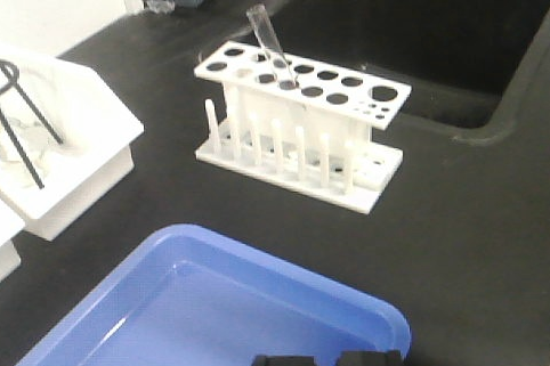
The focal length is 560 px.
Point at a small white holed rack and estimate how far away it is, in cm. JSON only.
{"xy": [301, 139], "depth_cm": 57.1}
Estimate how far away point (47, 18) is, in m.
0.789
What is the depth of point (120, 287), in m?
0.497
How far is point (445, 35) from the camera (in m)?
1.046
